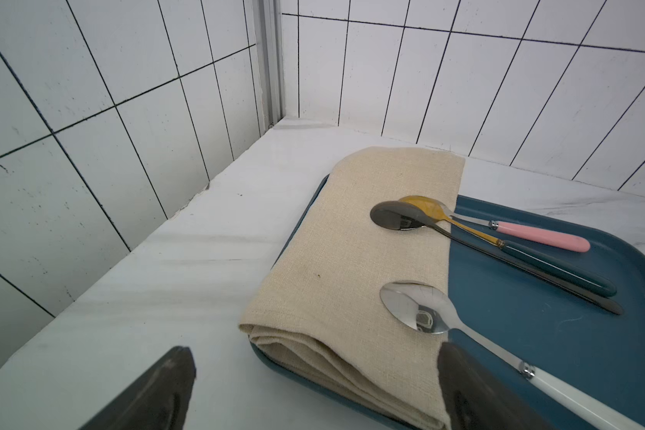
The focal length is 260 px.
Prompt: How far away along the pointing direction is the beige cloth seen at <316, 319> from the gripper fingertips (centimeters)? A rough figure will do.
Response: Counting only the direction the gripper points, the beige cloth seen at <316, 319> is ahead of the jaw tips by 6 cm.

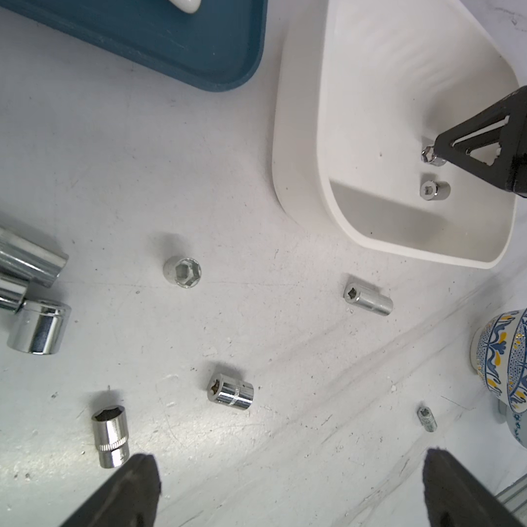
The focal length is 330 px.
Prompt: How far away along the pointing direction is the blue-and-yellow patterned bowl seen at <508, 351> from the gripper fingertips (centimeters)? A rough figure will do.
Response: Counting only the direction the gripper points, the blue-and-yellow patterned bowl seen at <508, 351> is ahead of the jaw tips by 23 cm.

